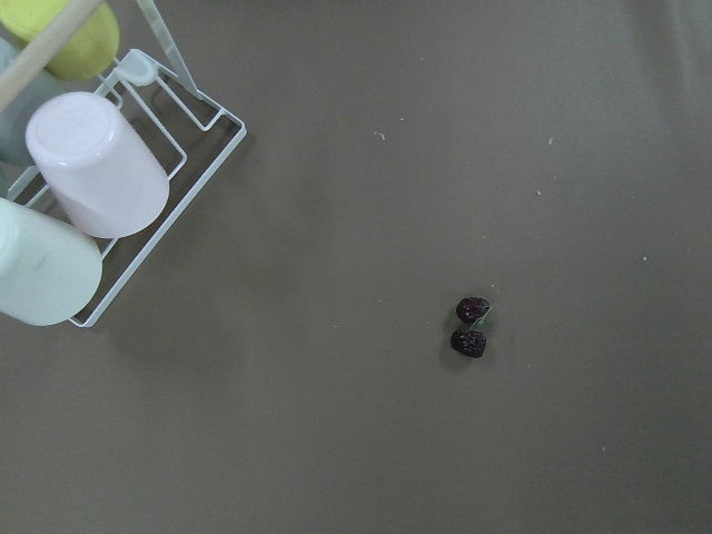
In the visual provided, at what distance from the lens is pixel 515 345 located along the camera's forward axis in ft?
1.529

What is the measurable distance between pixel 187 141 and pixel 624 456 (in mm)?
485

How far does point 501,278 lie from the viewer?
0.476 metres

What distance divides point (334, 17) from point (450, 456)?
42.9 centimetres

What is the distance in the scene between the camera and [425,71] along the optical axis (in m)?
0.508

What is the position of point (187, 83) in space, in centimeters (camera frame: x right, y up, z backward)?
(-15.4, 16.9, -47.0)

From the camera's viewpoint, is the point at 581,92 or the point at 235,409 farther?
the point at 581,92

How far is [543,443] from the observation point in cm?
45.2

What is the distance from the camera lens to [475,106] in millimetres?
504

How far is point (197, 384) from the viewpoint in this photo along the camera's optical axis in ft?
1.459

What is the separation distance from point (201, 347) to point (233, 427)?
0.241 ft

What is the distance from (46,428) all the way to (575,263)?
487 millimetres

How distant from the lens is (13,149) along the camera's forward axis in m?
0.360

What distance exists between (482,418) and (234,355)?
224 mm

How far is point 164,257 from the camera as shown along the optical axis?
0.462 meters

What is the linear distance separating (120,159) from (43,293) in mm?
100

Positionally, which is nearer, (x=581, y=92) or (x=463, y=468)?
(x=463, y=468)

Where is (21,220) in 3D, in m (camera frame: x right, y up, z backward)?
(-0.199, 0.029, -0.306)

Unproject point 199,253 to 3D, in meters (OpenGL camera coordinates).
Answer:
(-0.141, 0.015, -0.464)

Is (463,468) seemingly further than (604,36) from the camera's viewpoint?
No

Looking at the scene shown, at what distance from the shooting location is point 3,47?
1.065 ft
